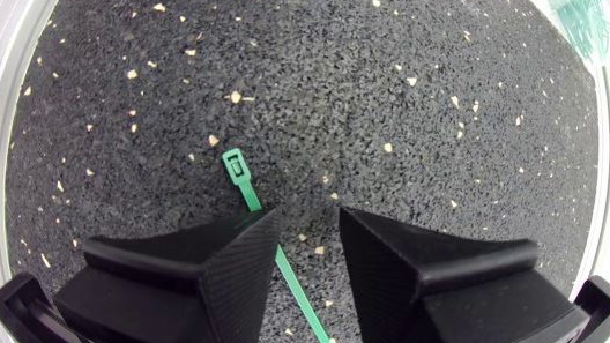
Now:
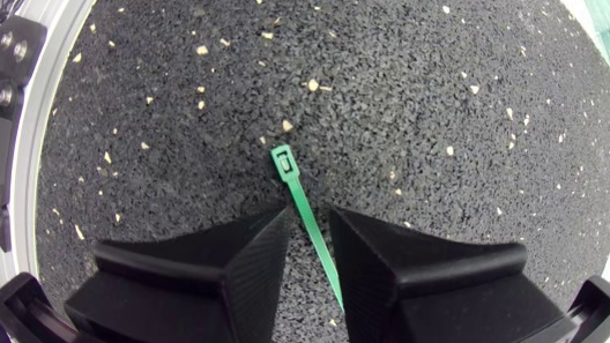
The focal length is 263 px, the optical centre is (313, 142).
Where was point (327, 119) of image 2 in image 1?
[252, 130]
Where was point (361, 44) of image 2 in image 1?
[283, 49]
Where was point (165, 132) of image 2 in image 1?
[105, 157]
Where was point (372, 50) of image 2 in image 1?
[295, 54]
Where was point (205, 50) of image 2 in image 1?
[134, 74]
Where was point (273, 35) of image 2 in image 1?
[196, 51]
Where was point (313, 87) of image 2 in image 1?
[236, 99]
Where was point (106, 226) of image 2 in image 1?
[67, 252]
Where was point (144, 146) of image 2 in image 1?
[89, 172]
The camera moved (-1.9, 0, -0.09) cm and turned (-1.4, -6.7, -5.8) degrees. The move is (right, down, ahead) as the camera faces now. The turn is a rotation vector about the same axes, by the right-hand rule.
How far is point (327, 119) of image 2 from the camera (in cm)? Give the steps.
Same point in image 1: (252, 130)
Lens distortion: small
Corrected for the turn = (252, 130) rotated by (1.4, 6.7, 5.8) degrees = (285, 119)
Disparity in x = 285 - 327 = -42 px
Pixels from centre = 285 - 313 = -28 px
Depth = (focal length * move right - pixels from centre * move ahead) / disparity = (263 * (-1.9) - (-28) * (-0.09)) / (-42) = (-499.7 - 2.52) / (-42) = -502.22 / (-42) = 12.0 cm
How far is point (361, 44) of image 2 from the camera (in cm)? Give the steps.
Same point in image 1: (283, 49)
Lens distortion: too large to triangulate
Depth: about 12.1 cm
